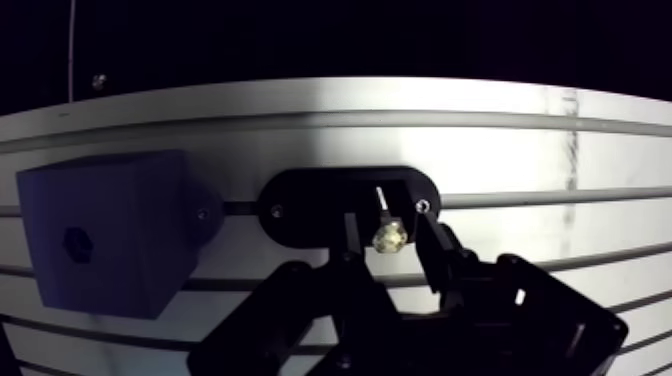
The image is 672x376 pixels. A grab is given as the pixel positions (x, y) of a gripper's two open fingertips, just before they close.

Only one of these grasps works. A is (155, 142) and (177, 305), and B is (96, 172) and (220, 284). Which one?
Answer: A

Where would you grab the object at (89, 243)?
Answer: [[141, 141], [171, 306]]

